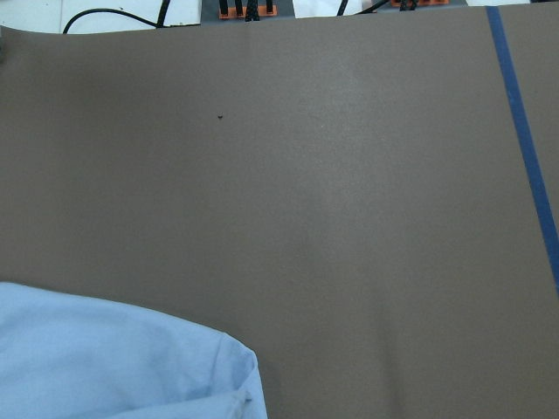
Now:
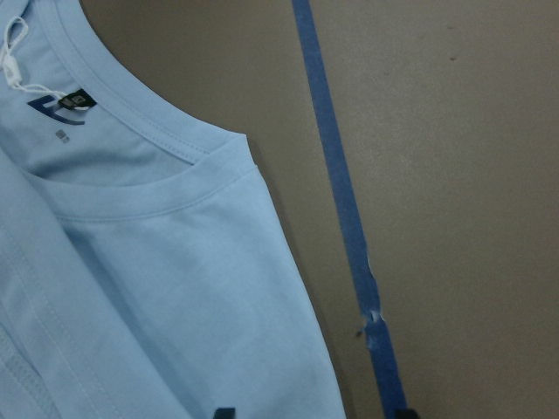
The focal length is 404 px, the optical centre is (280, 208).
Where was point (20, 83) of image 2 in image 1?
out of view
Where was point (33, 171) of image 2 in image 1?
out of view
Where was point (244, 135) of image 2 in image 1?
out of view
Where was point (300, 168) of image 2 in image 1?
out of view
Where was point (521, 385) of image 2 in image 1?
out of view
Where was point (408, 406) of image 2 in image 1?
out of view
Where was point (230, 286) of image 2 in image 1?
out of view
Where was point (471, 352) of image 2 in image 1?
out of view
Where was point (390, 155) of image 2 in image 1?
out of view
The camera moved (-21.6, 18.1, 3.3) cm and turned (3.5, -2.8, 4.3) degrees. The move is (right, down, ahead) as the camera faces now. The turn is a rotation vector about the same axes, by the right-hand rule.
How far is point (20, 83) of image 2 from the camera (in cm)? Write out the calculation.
In image 1: out of view, so can't triangulate
Depth ≈ 23.0 cm
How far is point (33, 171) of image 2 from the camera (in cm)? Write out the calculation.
In image 1: out of view, so can't triangulate
Depth ≈ 21.1 cm
